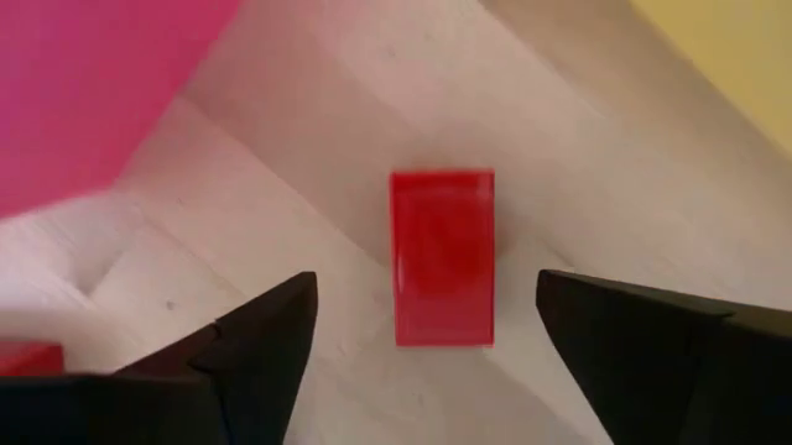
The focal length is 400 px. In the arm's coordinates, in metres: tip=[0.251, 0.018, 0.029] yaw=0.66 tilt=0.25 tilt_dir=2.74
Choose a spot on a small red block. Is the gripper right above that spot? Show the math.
Small red block: at (442, 257)
Spot straight below the gripper: (437, 266)
Offset right in the image ≈ 0.001 m
Offset up in the image ≈ 0.003 m
Image right, in the arm's axes = (cos(yaw), sin(yaw)) = (cos(0.66), sin(0.66)) = (0.790, 0.613)
Image up, in the arm's axes = (-sin(yaw), cos(yaw)) = (-0.613, 0.790)
Move = offset right * image right + offset up * image up = 0.001 * (0.790, 0.613) + 0.003 * (-0.613, 0.790) = (-0.001, 0.003) m
New position = tip + move = (0.251, 0.018) + (-0.001, 0.003) = (0.250, 0.021) m
Distance to move = sqrt((-0.001)^2 + 0.003^2) = 0.003 m
Lined up (within 0.02 m)? 0.003 < 0.02, so yes
